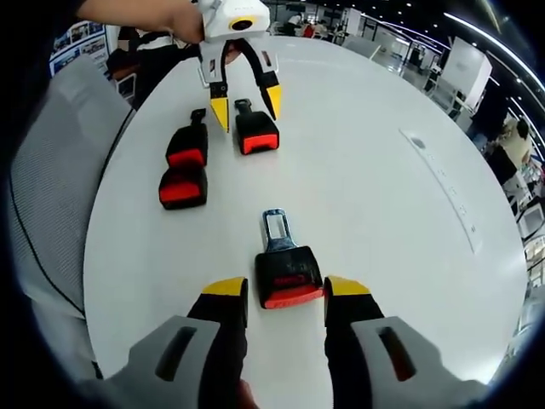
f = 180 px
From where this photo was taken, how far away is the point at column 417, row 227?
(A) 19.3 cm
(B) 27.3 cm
A
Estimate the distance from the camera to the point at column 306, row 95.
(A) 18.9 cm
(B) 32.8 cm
B
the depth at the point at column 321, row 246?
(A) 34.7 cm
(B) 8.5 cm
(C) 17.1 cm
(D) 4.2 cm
C
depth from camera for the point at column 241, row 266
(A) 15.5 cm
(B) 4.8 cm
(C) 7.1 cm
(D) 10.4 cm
A
